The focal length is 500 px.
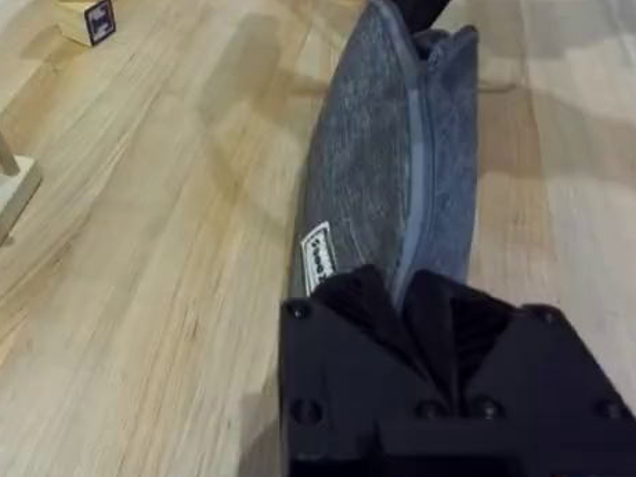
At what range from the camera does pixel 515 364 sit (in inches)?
4.77

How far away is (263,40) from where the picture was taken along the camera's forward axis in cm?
40.7

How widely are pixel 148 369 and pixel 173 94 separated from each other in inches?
8.13

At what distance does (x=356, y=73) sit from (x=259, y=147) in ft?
0.355

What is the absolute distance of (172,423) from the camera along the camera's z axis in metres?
0.221

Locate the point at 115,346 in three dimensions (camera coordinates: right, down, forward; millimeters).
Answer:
(-99, 53, 238)

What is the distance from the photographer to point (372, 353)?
12.5 cm

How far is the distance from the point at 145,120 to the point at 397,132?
0.193m

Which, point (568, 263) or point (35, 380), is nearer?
point (35, 380)

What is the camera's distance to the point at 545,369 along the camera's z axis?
12.1 centimetres

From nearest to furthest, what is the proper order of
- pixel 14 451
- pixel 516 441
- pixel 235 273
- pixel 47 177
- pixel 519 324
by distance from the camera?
pixel 516 441 < pixel 519 324 < pixel 14 451 < pixel 235 273 < pixel 47 177

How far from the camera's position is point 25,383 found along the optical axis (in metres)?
0.221

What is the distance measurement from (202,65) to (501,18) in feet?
0.911

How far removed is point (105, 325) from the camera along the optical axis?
0.800ft

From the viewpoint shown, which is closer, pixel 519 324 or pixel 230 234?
pixel 519 324

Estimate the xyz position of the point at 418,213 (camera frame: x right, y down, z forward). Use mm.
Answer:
(40, -10, 208)

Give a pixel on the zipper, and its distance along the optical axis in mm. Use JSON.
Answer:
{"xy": [421, 152], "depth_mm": 213}

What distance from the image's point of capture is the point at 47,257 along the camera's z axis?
10.28 inches
